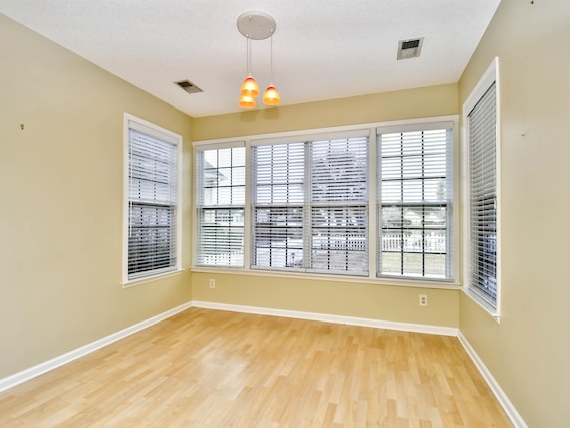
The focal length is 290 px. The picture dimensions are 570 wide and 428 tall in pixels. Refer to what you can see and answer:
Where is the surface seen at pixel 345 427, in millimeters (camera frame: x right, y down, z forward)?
(387, 1359, 1842)

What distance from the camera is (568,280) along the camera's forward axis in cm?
135

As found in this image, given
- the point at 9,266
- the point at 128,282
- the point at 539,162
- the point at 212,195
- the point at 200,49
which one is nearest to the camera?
the point at 539,162

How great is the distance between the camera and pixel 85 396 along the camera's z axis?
7.19 feet

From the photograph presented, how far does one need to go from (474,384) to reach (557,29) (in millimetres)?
2454

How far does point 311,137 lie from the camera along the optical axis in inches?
153

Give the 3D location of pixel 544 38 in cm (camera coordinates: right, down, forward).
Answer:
(141, -95, 156)

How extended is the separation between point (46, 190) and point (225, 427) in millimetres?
2422

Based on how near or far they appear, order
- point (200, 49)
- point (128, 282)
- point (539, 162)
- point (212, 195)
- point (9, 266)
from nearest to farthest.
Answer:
point (539, 162), point (9, 266), point (200, 49), point (128, 282), point (212, 195)

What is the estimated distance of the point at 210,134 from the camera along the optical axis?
175 inches

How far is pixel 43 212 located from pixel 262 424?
248 centimetres

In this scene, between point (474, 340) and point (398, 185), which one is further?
point (398, 185)

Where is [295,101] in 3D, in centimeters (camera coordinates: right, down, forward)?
(14, -151, 390)

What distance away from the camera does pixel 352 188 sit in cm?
373

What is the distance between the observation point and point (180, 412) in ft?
6.59

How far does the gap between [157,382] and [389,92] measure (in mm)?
3901

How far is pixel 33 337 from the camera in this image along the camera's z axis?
2460 millimetres

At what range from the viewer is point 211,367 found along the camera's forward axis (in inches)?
103

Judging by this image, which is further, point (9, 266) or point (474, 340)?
point (474, 340)

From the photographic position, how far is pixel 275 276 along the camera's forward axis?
402 centimetres

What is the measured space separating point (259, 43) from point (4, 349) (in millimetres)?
3270

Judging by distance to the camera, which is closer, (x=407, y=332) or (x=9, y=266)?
(x=9, y=266)

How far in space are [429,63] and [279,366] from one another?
3.32m
